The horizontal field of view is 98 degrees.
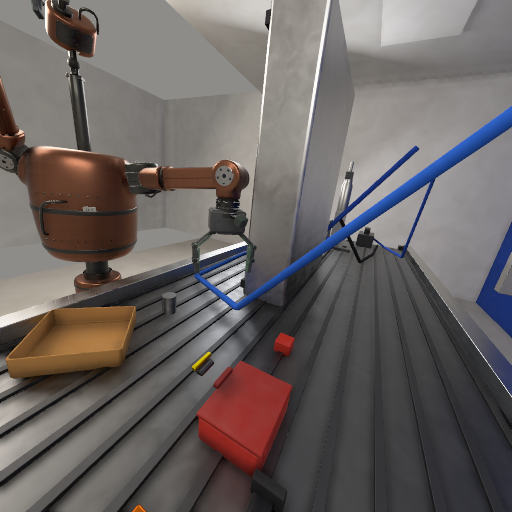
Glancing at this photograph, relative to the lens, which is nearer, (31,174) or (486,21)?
(31,174)

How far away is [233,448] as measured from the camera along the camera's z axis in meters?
0.340

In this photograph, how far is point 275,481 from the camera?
336 millimetres

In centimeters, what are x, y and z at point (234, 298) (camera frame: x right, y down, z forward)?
(-8.5, 16.8, 87.0)

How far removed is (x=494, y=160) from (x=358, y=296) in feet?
11.775

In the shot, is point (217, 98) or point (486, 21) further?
point (217, 98)

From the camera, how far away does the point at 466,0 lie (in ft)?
5.964

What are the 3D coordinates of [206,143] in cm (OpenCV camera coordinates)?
(-109.0, -247.7, 485.6)

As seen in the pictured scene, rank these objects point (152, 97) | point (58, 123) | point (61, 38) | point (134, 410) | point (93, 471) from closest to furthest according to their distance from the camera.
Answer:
1. point (93, 471)
2. point (134, 410)
3. point (61, 38)
4. point (58, 123)
5. point (152, 97)

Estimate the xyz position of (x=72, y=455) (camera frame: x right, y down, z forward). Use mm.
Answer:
(-283, 308, 340)

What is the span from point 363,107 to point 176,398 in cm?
435.7

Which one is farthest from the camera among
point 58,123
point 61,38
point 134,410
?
point 58,123

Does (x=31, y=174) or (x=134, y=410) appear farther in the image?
(x=31, y=174)

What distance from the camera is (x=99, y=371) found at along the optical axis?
1.570 ft

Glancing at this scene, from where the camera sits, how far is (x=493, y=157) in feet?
9.523

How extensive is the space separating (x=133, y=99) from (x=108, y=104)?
57.9 cm

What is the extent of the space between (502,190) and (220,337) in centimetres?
422.7

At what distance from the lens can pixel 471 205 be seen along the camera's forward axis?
3.099 meters

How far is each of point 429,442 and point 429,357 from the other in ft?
1.033

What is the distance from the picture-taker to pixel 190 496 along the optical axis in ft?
0.998

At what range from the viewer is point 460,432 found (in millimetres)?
442

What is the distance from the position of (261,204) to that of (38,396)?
28.23 inches

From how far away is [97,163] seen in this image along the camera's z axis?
2.957ft
